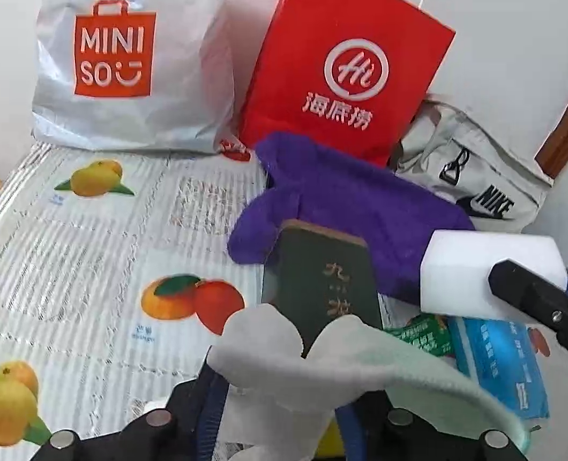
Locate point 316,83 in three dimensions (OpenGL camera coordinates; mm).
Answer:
(42, 189, -391)

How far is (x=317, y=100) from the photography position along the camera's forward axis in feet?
1.341

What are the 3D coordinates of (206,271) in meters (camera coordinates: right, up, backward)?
(-0.066, -0.035, -0.274)

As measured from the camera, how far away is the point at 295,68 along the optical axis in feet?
1.233

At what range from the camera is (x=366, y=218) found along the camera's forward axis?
406 mm

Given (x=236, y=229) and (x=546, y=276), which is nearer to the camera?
(x=546, y=276)

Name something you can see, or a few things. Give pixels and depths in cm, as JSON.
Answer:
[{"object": "fruit-print table cover", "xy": [68, 248], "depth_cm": 23.8}]

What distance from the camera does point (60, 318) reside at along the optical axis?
0.195 metres

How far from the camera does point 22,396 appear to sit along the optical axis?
14.3 cm

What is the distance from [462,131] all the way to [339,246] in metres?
0.339

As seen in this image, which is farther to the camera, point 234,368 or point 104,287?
point 104,287

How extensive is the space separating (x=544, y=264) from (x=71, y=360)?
294 millimetres

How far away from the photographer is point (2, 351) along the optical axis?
0.156 meters

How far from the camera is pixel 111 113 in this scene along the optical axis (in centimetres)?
29.5

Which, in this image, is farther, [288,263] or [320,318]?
[288,263]

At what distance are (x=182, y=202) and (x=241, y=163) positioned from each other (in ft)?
0.376

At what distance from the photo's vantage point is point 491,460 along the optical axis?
51mm
